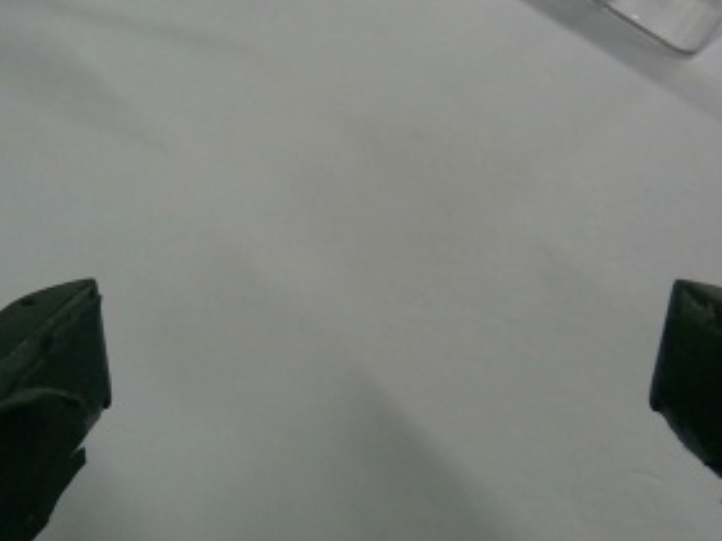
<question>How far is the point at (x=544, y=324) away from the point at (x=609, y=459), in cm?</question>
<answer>It's about 4.1 cm.</answer>
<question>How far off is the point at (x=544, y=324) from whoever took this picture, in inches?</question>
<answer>6.9 in.</answer>
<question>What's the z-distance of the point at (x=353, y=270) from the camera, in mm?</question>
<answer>About 179 mm.</answer>
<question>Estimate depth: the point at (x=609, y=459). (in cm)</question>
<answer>Looks like 16.0 cm.</answer>
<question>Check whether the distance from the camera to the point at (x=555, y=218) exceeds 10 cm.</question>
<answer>Yes.</answer>
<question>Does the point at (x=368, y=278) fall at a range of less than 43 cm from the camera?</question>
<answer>Yes.</answer>
